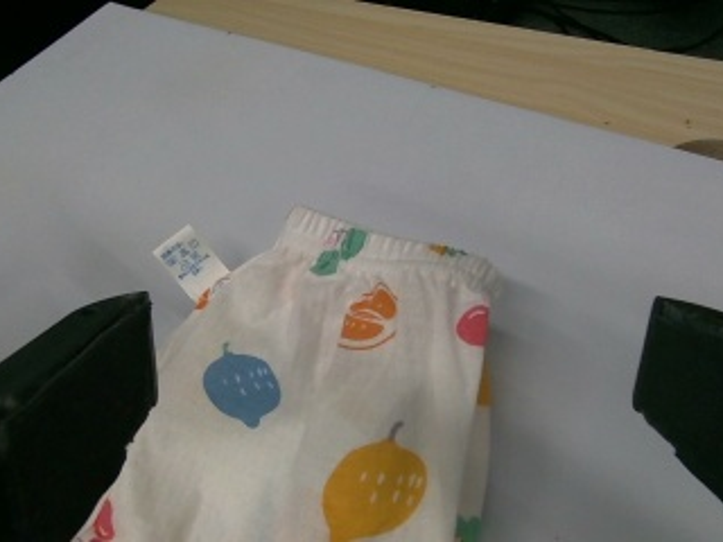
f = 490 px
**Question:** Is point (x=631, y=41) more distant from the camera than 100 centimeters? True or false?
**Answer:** True

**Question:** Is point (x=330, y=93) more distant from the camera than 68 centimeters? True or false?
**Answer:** False

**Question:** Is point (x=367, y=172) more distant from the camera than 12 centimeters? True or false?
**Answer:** True

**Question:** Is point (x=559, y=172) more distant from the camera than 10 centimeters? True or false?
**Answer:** True

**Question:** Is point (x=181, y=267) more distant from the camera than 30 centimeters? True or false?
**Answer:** False

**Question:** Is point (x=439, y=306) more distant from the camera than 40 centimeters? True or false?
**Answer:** False

